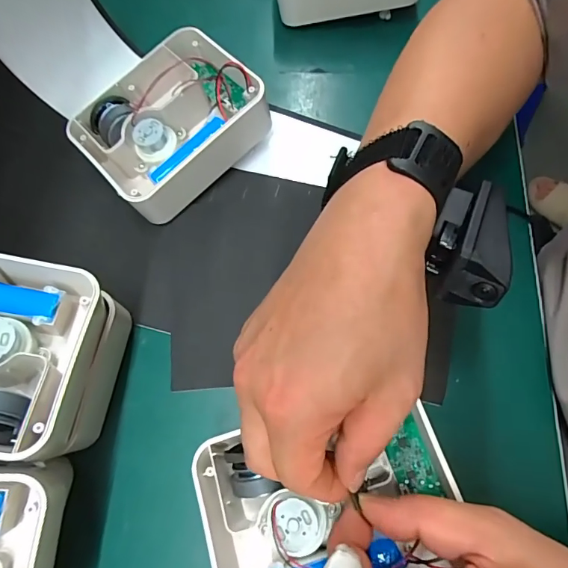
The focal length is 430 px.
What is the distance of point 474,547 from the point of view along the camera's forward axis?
0.551 ft

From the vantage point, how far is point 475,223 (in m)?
0.205

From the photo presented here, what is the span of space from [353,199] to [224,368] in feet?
0.507

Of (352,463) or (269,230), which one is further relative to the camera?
(269,230)

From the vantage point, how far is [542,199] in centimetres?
107.7

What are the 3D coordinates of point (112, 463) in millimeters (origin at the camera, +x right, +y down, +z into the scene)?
(-109, 114, 270)

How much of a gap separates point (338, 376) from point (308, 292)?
0.037 metres

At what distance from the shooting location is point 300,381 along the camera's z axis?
0.159 meters

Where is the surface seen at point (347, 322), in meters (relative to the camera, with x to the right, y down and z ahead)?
(0.024, 0.015, 0.162)

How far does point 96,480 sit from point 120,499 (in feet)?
0.068

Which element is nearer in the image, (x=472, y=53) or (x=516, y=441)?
(x=472, y=53)

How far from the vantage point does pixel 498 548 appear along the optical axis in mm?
164

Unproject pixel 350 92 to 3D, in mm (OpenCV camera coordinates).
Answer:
(58, -166, 368)

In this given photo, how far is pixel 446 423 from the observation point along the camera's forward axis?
0.934 feet

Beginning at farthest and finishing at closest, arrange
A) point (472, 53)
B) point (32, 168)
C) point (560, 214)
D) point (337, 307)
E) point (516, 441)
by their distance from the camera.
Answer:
point (560, 214)
point (32, 168)
point (516, 441)
point (472, 53)
point (337, 307)

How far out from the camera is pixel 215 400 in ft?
0.916

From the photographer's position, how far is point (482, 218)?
8.24 inches

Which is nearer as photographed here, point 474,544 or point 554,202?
point 474,544

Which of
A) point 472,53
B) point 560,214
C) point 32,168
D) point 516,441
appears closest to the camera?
point 472,53

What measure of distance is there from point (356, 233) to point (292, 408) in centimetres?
7.3

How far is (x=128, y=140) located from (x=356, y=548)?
0.956ft

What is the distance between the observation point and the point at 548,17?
23.2 centimetres

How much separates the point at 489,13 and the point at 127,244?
276 mm
